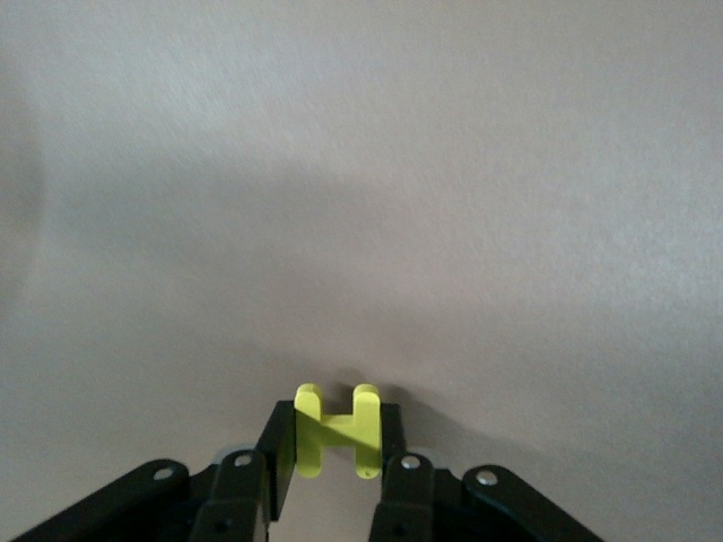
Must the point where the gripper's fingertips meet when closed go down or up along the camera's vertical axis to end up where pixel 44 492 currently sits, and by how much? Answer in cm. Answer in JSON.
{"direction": "down", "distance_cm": 3.8}

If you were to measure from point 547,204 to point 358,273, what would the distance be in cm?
7.2

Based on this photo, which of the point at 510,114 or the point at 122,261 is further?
the point at 122,261

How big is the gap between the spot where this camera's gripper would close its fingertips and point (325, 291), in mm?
56

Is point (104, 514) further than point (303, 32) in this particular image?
No

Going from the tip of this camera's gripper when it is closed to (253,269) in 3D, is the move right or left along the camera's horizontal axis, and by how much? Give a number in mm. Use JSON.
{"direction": "left", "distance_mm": 33}

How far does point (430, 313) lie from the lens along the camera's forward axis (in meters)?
0.16

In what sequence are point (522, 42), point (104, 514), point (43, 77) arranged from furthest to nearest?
point (43, 77)
point (522, 42)
point (104, 514)

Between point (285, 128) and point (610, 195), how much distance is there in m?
0.12

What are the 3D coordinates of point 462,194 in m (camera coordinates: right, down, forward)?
(0.035, -0.029, 0.157)

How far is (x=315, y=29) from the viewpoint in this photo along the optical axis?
0.16 meters

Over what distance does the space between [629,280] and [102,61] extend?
21.5 cm

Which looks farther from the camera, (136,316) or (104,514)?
(136,316)

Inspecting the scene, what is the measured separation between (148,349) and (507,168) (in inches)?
6.28

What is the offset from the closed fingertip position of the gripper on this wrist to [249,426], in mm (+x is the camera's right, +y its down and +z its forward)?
(-38, 0, 16)

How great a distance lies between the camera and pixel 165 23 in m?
0.17

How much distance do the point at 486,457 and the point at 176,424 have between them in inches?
5.04

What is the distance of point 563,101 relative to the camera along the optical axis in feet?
0.49

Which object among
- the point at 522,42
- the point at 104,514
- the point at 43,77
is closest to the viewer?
the point at 104,514

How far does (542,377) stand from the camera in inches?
6.32

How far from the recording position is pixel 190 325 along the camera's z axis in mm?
179

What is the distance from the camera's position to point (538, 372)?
0.16m

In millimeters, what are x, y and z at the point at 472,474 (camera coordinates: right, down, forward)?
(27, 51, 111)

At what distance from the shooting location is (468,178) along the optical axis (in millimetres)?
156

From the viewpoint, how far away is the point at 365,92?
0.16 meters

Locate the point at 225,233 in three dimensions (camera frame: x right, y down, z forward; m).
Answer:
(-0.055, -0.017, 0.171)

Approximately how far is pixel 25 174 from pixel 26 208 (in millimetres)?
14
